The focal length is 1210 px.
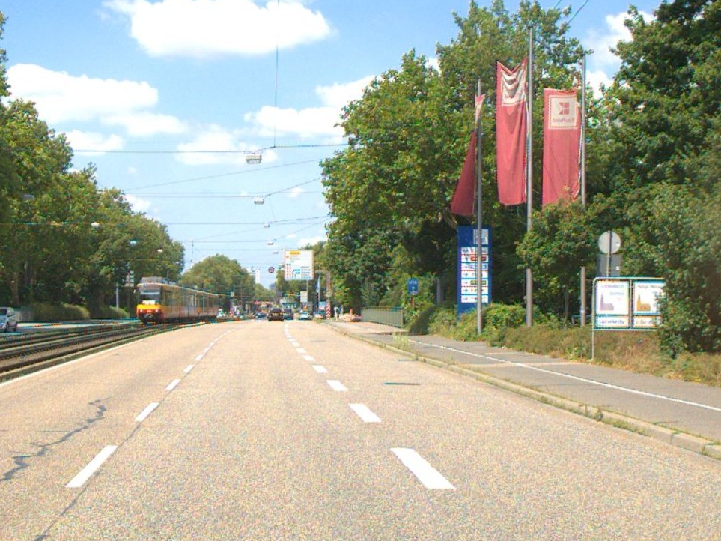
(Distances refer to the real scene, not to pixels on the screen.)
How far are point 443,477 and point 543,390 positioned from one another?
10.5 meters

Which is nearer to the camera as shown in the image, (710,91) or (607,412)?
(607,412)

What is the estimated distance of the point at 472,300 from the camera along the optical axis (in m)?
55.6

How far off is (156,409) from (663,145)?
23.4m

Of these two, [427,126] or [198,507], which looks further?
[427,126]

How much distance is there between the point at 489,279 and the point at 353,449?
43.4 m

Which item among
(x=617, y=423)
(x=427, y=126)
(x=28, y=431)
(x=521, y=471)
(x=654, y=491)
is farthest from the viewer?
(x=427, y=126)

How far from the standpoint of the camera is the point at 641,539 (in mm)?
8148

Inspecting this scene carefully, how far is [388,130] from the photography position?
5592 cm

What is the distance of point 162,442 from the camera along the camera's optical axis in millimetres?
13209

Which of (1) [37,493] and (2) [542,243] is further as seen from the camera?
(2) [542,243]

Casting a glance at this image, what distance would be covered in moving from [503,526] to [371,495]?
5.26 feet

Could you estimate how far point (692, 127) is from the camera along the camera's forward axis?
1375 inches

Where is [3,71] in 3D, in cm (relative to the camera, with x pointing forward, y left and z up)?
(6659, 1991, 1059)

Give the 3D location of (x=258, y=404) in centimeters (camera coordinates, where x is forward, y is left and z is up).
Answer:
(1855, 157, -197)

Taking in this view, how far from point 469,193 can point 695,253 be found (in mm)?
25398

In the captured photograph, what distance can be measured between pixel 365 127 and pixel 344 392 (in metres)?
36.1

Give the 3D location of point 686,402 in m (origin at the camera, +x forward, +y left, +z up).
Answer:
(17.81, -4.71, -1.82)

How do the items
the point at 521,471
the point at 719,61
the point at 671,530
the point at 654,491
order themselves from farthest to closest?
the point at 719,61
the point at 521,471
the point at 654,491
the point at 671,530

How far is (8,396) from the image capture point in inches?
755

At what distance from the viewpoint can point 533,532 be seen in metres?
8.23

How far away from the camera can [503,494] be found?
997cm

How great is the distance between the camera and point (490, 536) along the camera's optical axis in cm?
807
